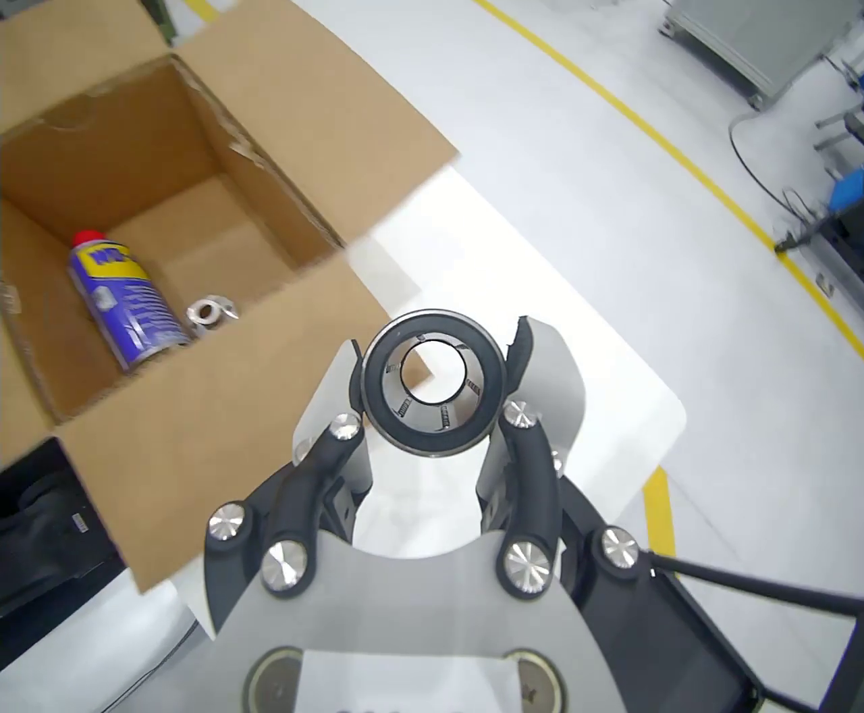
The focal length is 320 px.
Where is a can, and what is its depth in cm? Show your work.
Pixel: (133, 315)
Edge pixels: (92, 313), (148, 278)
Size in pixels = sqrt((148 - 92)**2 + (313 - 278)**2) = 66 px
Actual size ~ 6.1 cm
Depth = focal length * actual size / size in pixels = 320 * 6.1 / 66 = 29.6 cm
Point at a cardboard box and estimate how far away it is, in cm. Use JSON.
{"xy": [238, 221], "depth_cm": 41.2}
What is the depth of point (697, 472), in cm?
111.8
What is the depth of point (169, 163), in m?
0.380
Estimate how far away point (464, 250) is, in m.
0.465
